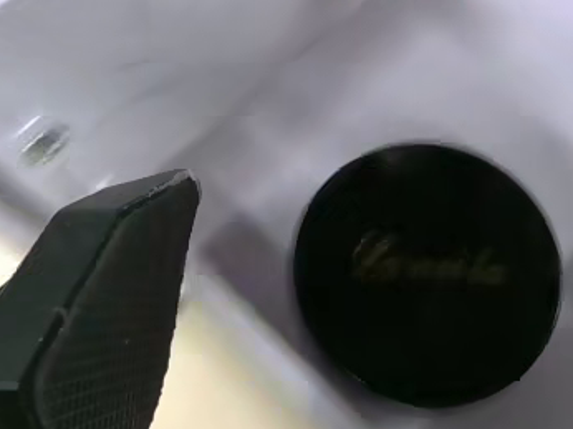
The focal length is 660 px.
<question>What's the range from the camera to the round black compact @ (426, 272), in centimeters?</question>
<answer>around 13.4 cm</answer>
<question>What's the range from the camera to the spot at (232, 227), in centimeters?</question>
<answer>around 17.3 cm</answer>
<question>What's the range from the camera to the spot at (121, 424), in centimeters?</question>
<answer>around 7.6 cm</answer>
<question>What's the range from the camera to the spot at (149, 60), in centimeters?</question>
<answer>around 10.3 cm</answer>
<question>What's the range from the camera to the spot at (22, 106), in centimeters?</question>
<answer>around 9.3 cm</answer>
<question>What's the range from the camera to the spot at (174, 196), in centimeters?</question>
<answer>around 9.3 cm</answer>
